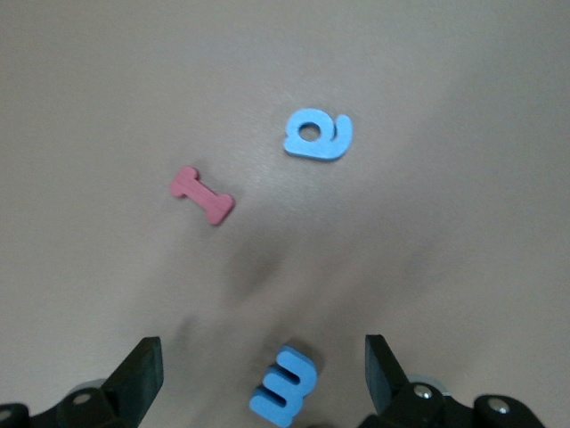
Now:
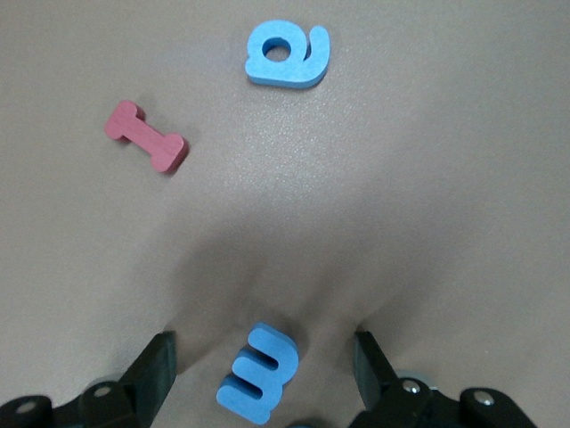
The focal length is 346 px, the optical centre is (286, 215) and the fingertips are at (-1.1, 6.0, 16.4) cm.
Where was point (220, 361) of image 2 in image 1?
[252, 376]
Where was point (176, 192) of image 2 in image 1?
[222, 238]
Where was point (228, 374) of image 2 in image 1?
[259, 387]
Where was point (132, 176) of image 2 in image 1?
[187, 224]
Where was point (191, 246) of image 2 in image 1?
[232, 282]
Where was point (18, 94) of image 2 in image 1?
[99, 156]
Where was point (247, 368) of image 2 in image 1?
[275, 382]
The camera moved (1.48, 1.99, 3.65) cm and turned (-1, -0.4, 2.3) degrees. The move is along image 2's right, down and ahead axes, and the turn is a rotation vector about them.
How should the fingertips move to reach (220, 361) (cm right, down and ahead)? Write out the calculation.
Match in image 1: (252, 376)
Lens distortion: small
Without the rotation = (252, 376) rotated by (1, 0.4, -2.3) degrees = (261, 370)
Shift in x = 261 - 220 = 41 px
Pixels from centre = 261 - 286 = -25 px
Depth = (focal length * move right - pixels from centre * move ahead) / shift = (346 * 1.48 - (-25) * 3.65) / 41 = (512.08 - (-91.25)) / 41 = 603.33 / 41 = 14.7 cm
Right of the camera = (x - centre x) * depth / focal length = (220 - 286) * 14.7 / 346 = -2.8 cm
Down from the camera = (y - centre y) * depth / focal length = (361 - 215) * 14.7 / 346 = 6.2 cm
From the fingertips = (right, down, depth) - fingertips = (-2.8, 6.2, 14.7) - (-1.1, 6.0, 16.4) = (-1.7, 0.2, -1.7) cm
Between the fingers? yes
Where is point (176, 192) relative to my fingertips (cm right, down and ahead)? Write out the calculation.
Match in image 1: (222, 238)
Lens distortion: small
Without the rotation = (222, 238) rotated by (1, 0.4, -2.3) degrees = (225, 234)
Shift in x = 225 - 176 = 49 px
Pixels from centre = 225 - 286 = -61 px
Depth = (focal length * move right - pixels from centre * move ahead) / shift = (346 * 1.48 - (-61) * 3.65) / 49 = (512.08 - (-222.65)) / 49 = 734.73 / 49 = 15.0 cm
Right of the camera = (x - centre x) * depth / focal length = (176 - 286) * 15.0 / 346 = -4.8 cm
Down from the camera = (y - centre y) * depth / focal length = (192 - 215) * 15.0 / 346 = -1.0 cm
From the fingertips = (right, down, depth) - fingertips = (-4.8, -1.0, 15.0) - (-1.1, 6.0, 16.4) = (-3.7, -7.0, -1.4) cm
Between the fingers? no
